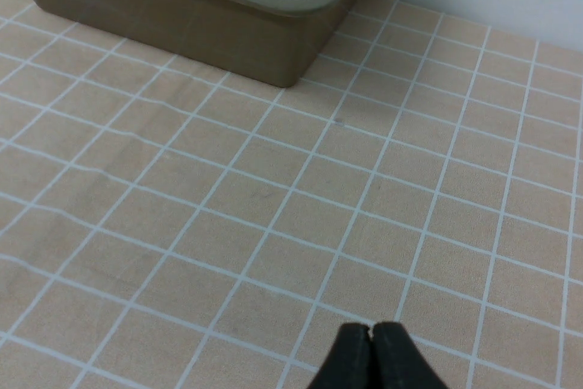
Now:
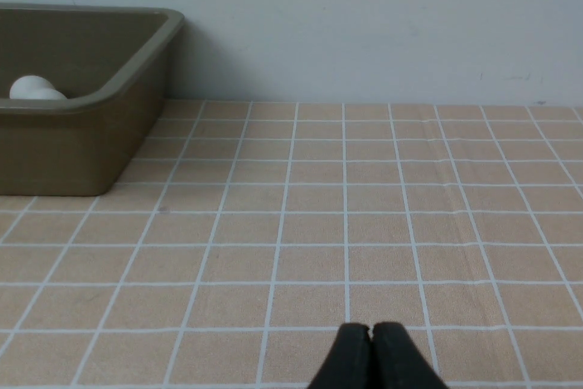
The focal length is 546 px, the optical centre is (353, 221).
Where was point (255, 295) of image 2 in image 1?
[406, 239]
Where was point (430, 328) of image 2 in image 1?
[564, 331]
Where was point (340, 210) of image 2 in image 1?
[504, 172]
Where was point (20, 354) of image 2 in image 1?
[203, 231]
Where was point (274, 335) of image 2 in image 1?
[415, 286]
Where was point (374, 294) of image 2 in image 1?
[517, 275]
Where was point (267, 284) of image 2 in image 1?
[419, 231]
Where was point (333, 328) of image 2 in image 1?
[470, 298]
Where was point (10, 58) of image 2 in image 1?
out of view
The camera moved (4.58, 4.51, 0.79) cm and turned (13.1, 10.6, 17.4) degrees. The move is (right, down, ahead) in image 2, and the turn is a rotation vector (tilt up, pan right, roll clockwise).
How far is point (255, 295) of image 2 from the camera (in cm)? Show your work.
Match in image 1: (406, 239)
Lens distortion: small
Without the rotation = (406, 239) rotated by (-13.1, -10.6, -17.4) degrees = (328, 363)
Parallax in x = 328 - 255 = 73 px
Pixels from centre = 328 - 353 = -25 px
Depth = (focal length * move right - pixels from centre * move ahead) / parallax = (546 * 4.58 - (-25) * 0.79) / 73 = (2500.68 - (-19.75)) / 73 = 2520.43 / 73 = 34.5 cm
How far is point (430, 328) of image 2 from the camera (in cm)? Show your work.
Match in image 1: (564, 331)
Lens distortion: small
Without the rotation = (564, 331) rotated by (-13.1, -10.6, -17.4) degrees = (506, 401)
Parallax in x = 506 - 430 = 76 px
Pixels from centre = 506 - 353 = 153 px
Depth = (focal length * move right - pixels from centre * move ahead) / parallax = (546 * 4.58 - 153 * 0.79) / 76 = (2500.68 - 120.87) / 76 = 2379.81 / 76 = 31.3 cm
